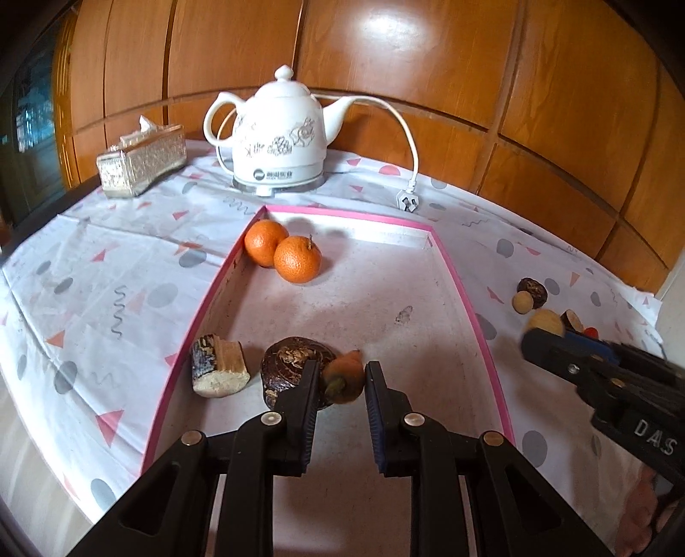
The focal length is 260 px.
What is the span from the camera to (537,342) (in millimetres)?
106

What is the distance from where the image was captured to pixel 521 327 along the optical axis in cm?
22.5

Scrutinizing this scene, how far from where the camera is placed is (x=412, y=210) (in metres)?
0.37

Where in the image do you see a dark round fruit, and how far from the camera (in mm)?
(291, 359), 134 mm

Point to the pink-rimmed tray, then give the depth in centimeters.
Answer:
(463, 302), 18.8 centimeters

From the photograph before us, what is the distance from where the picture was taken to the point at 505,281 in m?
0.28

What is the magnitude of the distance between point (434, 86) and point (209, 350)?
0.49m

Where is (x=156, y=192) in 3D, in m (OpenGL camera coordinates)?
(-0.313, 0.181, -0.341)

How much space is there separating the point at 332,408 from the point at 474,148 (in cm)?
48.0

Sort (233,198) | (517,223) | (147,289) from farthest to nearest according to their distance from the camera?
(517,223) > (233,198) > (147,289)

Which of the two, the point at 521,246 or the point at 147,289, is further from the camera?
the point at 521,246

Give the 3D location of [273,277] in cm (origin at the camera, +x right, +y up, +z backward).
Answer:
(-5.6, 1.7, -21.7)

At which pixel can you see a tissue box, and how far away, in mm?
(141, 161), 311 mm

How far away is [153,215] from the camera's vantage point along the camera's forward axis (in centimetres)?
28.5

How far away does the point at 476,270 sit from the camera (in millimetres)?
276

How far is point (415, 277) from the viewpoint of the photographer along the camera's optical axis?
0.24m

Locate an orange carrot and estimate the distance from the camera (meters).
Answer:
(344, 378), 0.108 meters

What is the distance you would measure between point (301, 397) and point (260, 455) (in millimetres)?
32

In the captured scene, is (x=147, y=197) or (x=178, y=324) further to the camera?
(x=147, y=197)

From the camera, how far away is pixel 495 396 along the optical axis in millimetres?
132

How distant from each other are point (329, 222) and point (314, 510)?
0.25 meters

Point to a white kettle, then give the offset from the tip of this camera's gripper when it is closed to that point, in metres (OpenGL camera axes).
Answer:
[278,137], offset (-0.081, 0.245, -0.161)
